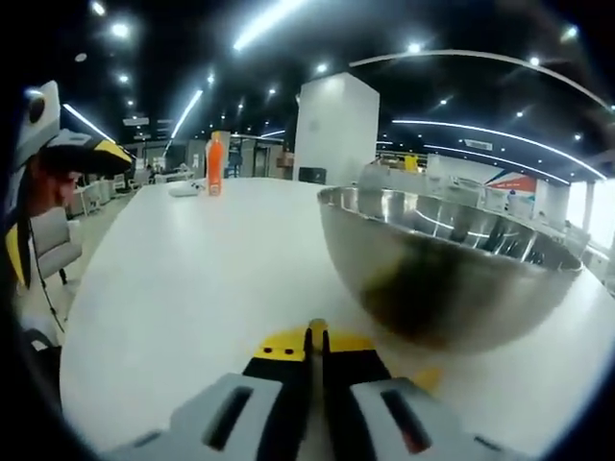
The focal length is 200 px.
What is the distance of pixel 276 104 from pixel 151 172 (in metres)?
4.183

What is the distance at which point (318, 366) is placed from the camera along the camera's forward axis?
9.7 centimetres

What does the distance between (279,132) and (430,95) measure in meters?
4.221

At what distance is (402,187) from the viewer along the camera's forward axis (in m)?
2.089

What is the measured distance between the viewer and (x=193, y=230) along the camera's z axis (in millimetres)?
305

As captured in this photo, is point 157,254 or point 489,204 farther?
point 489,204

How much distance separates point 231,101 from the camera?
3932 millimetres

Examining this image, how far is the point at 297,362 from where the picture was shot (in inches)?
2.72

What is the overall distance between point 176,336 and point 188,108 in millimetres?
5970

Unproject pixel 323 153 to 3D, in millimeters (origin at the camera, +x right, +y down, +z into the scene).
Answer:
(105, -1225, 3001)

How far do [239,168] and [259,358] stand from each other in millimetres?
6688

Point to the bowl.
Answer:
[453, 279]

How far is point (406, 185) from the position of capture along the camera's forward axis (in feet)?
6.727

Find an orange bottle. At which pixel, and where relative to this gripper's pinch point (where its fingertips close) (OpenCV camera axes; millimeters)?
(214,151), offset (-367, -337, 479)

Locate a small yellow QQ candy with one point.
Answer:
(316, 326)

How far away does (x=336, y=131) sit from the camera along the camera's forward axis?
9.173ft

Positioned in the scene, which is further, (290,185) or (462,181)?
(462,181)

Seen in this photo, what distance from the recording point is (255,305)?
0.501 ft

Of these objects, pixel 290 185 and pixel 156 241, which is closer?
pixel 156 241

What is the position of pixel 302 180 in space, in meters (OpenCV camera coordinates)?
(-0.217, -0.782, 3.002)
